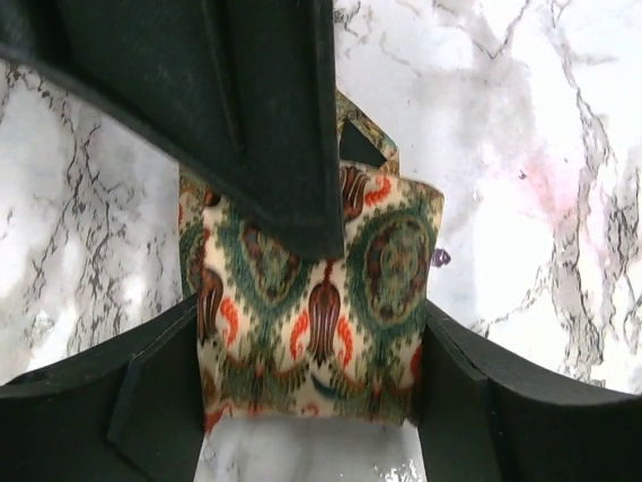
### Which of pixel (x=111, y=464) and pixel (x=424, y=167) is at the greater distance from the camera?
pixel (x=424, y=167)

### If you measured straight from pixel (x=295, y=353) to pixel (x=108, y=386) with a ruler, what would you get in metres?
0.048 meters

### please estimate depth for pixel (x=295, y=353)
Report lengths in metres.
0.113 meters

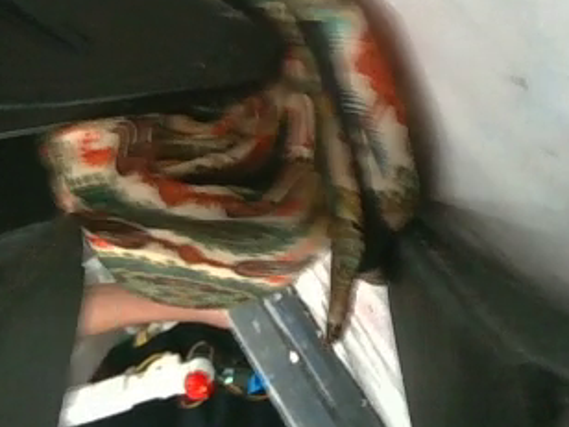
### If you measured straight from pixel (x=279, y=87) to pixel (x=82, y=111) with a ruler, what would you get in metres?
0.036 meters

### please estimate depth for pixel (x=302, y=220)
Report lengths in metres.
0.137 meters

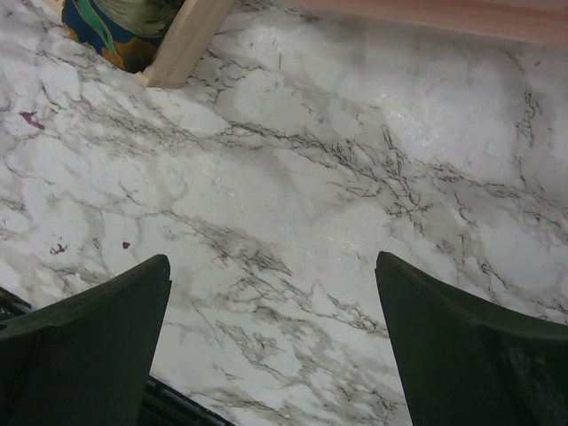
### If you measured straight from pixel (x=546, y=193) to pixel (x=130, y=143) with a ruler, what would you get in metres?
0.354 meters

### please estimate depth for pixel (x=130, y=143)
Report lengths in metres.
0.318 meters

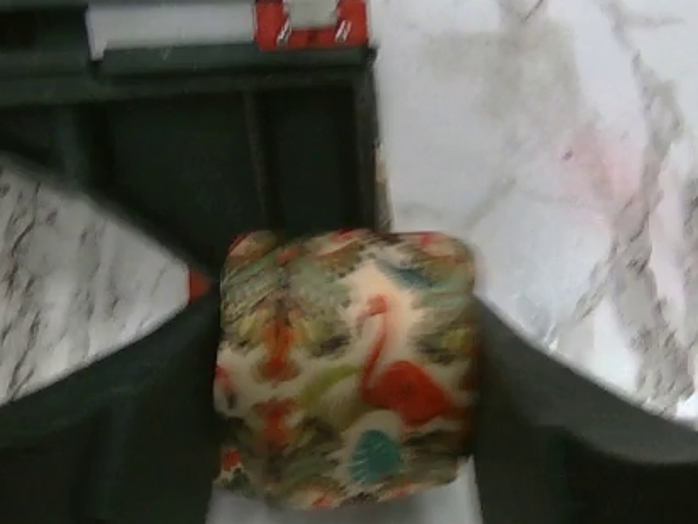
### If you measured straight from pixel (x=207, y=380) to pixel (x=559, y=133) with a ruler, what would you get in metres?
0.138 meters

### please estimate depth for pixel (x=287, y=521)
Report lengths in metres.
0.166 meters

